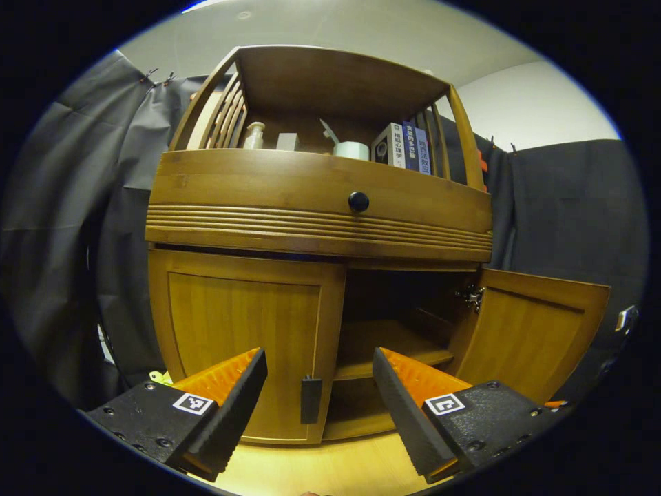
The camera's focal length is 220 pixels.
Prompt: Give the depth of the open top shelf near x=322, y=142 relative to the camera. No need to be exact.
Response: Around 60 cm.

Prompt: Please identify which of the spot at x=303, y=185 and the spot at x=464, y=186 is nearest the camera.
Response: The spot at x=303, y=185.

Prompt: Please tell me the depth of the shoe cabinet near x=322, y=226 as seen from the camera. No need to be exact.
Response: Around 25 cm.

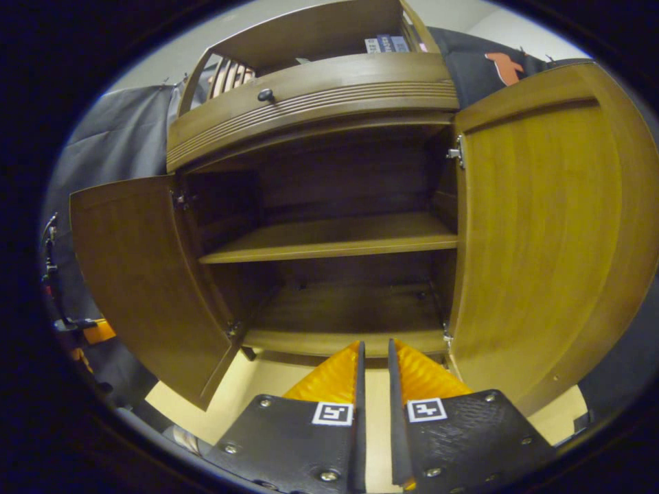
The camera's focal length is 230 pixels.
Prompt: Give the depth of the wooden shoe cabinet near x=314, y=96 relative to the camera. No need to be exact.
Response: Around 24 cm.

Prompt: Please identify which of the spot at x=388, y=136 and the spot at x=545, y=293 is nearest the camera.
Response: The spot at x=545, y=293.

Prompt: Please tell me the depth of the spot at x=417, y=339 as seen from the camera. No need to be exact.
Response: Around 42 cm.

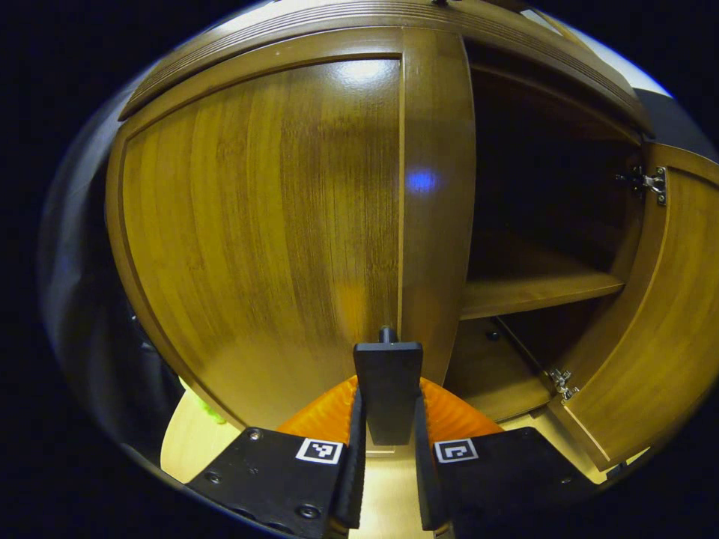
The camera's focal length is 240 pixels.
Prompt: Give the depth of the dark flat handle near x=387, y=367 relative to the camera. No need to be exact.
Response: Around 9 cm.

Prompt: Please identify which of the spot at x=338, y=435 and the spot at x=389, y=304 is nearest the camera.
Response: The spot at x=338, y=435.

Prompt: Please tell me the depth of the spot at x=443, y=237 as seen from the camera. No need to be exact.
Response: Around 10 cm.

